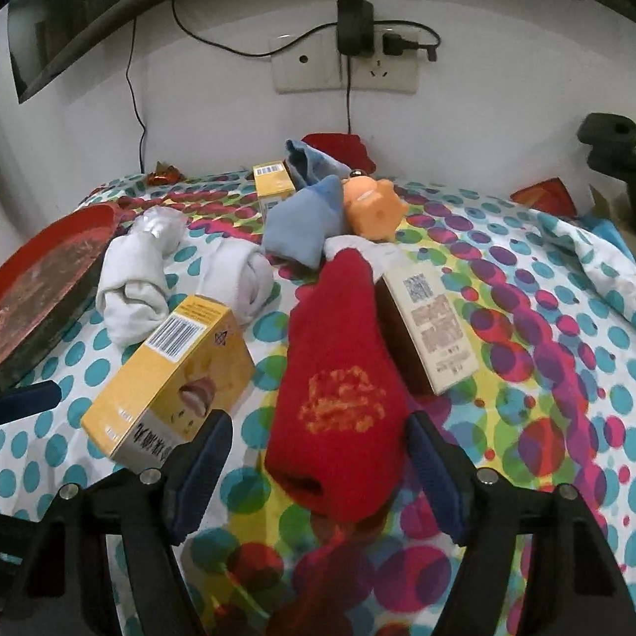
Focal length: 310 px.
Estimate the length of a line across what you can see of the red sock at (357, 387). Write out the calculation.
Actual size: about 4.9 cm
Edges: (284, 374), (405, 396)
Size in pixels = sqrt((405 - 284)^2 + (396 - 374)^2) = 123 px
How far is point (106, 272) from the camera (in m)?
0.179
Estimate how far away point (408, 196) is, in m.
0.300
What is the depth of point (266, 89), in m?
0.288
